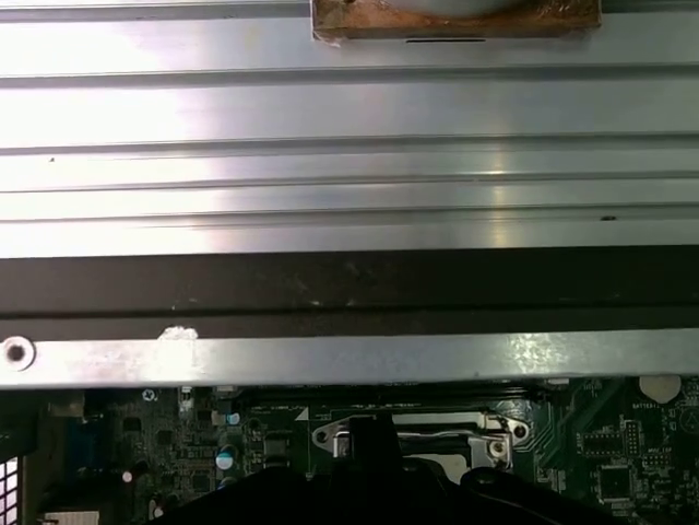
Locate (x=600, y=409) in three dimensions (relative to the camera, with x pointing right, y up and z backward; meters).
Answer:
(0.122, -0.069, -0.207)

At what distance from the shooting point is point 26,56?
238 mm

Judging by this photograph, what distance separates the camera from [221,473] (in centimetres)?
20.2

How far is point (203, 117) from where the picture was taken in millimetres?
240

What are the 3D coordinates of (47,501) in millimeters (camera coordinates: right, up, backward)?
(-125, -98, -179)

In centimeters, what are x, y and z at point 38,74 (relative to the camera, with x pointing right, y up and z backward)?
(-17.0, 10.6, -23.7)

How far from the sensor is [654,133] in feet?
0.802

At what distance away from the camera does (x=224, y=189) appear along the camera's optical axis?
0.244 m

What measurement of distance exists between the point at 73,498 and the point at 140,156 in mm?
171

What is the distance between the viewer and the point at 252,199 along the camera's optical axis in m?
0.244

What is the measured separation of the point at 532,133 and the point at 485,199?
0.045m

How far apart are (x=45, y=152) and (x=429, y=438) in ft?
0.839

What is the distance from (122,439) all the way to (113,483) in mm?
19

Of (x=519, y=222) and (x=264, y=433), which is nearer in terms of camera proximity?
(x=264, y=433)

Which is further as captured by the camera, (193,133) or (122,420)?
(193,133)

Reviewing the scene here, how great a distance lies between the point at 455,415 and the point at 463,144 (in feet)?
0.477

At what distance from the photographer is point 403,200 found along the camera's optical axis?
244mm

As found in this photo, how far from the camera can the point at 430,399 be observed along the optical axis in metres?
0.205

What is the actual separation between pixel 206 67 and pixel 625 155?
9.54 inches

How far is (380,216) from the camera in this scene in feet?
0.803

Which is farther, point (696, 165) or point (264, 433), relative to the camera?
point (696, 165)
